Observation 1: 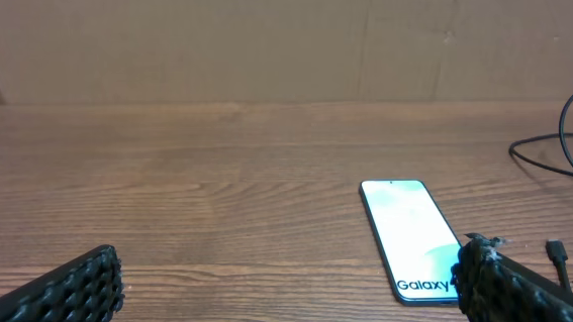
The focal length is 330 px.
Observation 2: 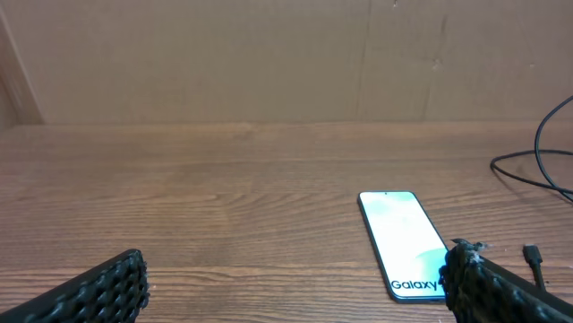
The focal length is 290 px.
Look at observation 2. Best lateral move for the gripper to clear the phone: left.
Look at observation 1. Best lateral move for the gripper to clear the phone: left.
